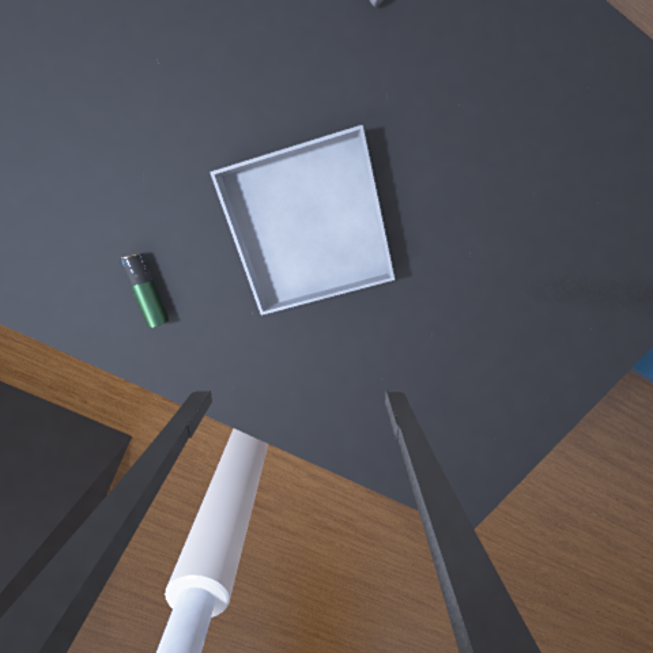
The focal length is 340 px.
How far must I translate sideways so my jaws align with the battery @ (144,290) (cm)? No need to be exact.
17 cm to the left
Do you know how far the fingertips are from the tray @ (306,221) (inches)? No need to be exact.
Approx. 9 in
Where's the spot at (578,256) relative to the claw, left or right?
Right
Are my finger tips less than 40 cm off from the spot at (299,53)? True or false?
True
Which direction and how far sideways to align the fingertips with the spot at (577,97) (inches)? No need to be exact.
9 in to the right
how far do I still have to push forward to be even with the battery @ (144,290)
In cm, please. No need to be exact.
Approx. 21 cm
